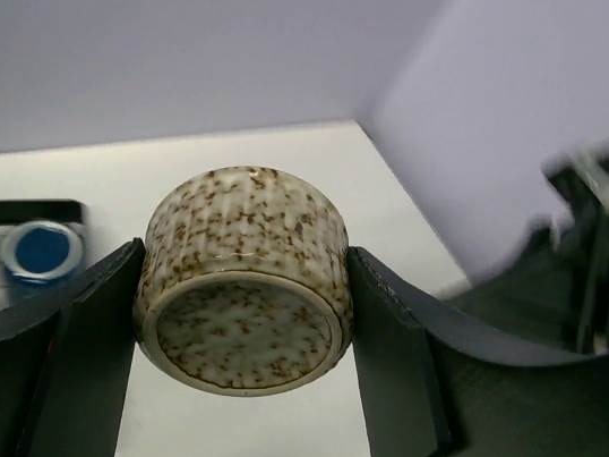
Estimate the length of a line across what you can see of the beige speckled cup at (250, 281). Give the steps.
Real size ~ 5.7 cm
Edge pixels: (140, 281), (346, 281)
Size in the image = 346 - 140 = 206 px
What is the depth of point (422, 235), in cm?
82.4
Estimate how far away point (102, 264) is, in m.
0.124
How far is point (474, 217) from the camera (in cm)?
81.3
